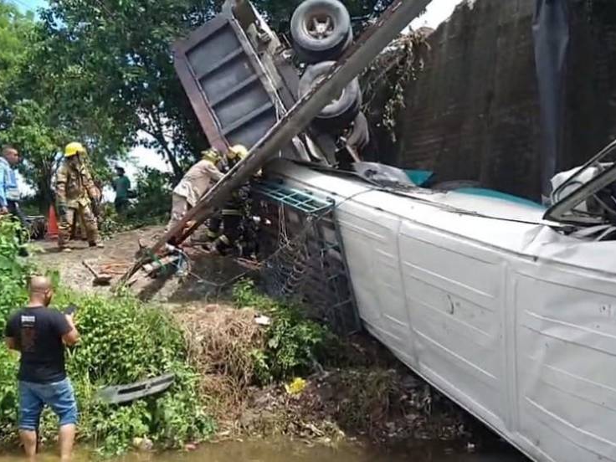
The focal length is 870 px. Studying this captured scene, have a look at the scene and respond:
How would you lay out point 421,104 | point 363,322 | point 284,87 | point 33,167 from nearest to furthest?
point 363,322, point 284,87, point 421,104, point 33,167

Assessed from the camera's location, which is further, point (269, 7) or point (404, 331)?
point (269, 7)

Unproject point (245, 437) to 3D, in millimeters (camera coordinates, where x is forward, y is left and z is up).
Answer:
(6092, 439, -1451)

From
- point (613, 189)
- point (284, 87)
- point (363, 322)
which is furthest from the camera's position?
point (284, 87)

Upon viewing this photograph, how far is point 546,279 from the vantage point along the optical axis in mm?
3849

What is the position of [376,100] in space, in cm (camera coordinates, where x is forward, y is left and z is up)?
(1178, -92, 176)

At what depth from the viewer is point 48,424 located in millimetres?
5905

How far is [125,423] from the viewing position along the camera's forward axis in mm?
5854

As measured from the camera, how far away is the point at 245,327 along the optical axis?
22.2 ft

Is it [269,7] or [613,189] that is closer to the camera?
[613,189]

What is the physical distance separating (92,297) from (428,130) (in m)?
5.99

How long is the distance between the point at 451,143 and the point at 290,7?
336 cm

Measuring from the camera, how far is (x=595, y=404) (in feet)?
11.8

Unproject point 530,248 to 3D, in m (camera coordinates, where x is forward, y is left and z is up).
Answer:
(4.07, -1.03, -0.08)

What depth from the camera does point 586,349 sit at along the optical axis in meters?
3.59

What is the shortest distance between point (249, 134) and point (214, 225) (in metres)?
1.15

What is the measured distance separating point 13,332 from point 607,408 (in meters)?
3.49

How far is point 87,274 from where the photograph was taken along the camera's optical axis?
860 cm

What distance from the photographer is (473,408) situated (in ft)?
16.3

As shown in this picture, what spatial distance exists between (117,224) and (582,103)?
614 centimetres

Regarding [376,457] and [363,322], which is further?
[363,322]

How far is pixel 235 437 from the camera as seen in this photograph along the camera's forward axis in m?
6.09

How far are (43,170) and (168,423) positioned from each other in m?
17.7
